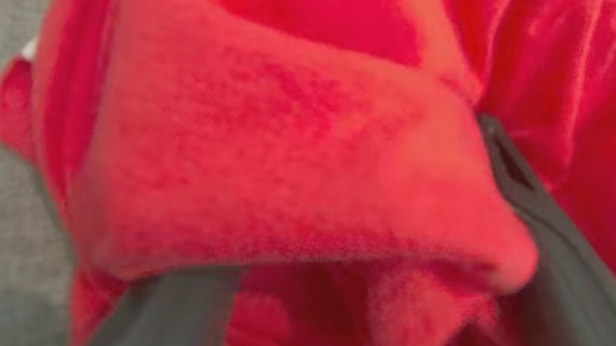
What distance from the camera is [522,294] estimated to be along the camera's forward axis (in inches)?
2.76

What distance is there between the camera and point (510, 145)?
3.37 inches

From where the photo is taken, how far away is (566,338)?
0.202 feet

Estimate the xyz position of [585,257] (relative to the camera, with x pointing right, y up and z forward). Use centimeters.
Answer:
(4.2, -1.3, 6.7)

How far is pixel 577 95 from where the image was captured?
0.261ft

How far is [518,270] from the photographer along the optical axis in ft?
0.211

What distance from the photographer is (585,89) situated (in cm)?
8.1

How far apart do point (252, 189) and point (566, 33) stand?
0.063 m

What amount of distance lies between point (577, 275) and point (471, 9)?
1.82 inches

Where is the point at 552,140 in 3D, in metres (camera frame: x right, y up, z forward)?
(0.048, 0.006, 0.085)

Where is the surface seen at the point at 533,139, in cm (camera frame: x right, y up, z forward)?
(4.5, 0.7, 8.8)

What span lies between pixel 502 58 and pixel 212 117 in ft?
0.186

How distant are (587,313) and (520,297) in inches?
0.41

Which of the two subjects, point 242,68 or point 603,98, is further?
point 603,98

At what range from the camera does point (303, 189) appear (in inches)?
2.34

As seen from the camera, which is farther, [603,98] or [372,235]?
[603,98]

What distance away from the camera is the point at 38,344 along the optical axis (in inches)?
3.25

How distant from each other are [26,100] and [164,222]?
4.4 cm

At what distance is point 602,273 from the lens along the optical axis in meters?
0.065
